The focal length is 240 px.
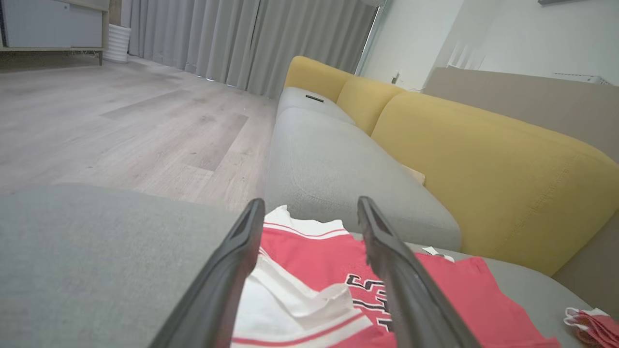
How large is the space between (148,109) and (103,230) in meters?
1.67

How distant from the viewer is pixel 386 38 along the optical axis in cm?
259.2

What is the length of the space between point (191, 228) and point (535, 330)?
482 mm

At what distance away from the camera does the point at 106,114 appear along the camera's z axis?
1.32 meters

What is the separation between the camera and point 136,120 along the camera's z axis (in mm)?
1370

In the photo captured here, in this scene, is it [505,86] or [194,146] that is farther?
[194,146]

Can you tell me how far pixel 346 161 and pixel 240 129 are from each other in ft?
4.23

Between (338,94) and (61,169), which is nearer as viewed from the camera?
(61,169)

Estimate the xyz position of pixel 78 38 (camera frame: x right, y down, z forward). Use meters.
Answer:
(-1.874, -1.182, 1.793)

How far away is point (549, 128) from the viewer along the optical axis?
33.32 inches

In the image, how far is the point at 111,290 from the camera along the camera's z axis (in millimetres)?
200

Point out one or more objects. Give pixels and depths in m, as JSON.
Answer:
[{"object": "garment", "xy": [314, 261], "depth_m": 0.303}]

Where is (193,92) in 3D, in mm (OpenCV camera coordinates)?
(-1171, -929, 2360)

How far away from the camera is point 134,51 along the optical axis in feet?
9.98

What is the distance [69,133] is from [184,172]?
1.859 feet

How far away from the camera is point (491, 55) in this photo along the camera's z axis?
1513 millimetres

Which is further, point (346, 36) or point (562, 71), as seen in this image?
point (346, 36)

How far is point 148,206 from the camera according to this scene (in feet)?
1.06
